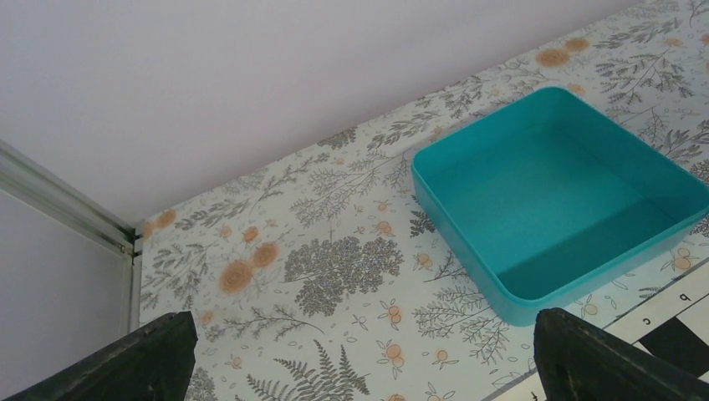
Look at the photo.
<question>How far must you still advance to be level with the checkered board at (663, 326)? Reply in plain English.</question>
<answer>The gripper's remaining advance to be level with the checkered board at (663, 326) is 5.8 inches.</answer>
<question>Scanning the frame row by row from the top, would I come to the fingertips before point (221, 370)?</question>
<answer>Yes.</answer>
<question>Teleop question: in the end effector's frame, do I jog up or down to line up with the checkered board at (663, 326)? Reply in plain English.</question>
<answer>For pointing at the checkered board at (663, 326), the required vertical shift in the gripper frame is down.</answer>
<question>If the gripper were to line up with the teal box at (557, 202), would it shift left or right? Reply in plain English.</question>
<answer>With respect to the fingers, the teal box at (557, 202) is located on the right.</answer>
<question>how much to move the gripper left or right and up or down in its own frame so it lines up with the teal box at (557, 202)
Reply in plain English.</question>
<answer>The in-plane displacement from the gripper axis to the teal box at (557, 202) amounts to 7.8 inches to the right and 3.3 inches down.</answer>
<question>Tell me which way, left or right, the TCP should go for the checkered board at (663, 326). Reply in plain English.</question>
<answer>Aligning the TCP with the checkered board at (663, 326) requires a shift to the right.</answer>
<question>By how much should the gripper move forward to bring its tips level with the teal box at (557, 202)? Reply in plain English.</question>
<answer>In the gripper's forward direction, the gap from the tips to the teal box at (557, 202) measures 10.2 inches.</answer>
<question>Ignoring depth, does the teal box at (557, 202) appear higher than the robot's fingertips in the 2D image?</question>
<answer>Yes.</answer>
